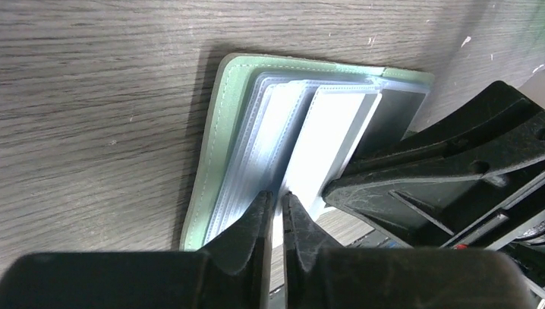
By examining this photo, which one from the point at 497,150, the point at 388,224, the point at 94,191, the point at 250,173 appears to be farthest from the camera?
the point at 388,224

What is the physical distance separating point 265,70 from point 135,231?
0.081 meters

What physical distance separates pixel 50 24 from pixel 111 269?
7.1 cm

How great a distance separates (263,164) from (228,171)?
0.016 meters

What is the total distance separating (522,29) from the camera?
26.8cm

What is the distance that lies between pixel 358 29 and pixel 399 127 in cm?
8.9

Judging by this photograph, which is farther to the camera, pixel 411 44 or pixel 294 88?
pixel 411 44

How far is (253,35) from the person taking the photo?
113 mm

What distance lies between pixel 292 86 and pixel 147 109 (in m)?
0.053

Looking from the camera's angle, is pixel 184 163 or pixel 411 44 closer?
pixel 184 163

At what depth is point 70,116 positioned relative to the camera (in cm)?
9.2

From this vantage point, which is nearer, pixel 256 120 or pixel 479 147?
pixel 256 120

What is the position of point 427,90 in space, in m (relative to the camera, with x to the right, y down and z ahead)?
(0.104, -0.043, 0.216)

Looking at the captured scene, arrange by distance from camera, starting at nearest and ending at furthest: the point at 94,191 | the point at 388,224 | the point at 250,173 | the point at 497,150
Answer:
the point at 94,191
the point at 250,173
the point at 497,150
the point at 388,224

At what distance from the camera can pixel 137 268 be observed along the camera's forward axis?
0.108 feet

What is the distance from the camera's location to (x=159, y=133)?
112 mm

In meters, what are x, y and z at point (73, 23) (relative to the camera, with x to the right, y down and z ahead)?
(-0.048, -0.032, 0.080)

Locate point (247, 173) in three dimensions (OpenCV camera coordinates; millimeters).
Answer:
(-10, 8, 141)

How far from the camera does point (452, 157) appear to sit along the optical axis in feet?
0.566

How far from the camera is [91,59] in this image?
0.087 m

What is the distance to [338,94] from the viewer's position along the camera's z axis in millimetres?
142

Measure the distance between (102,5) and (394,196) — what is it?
0.159 meters

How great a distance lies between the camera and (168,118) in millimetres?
112
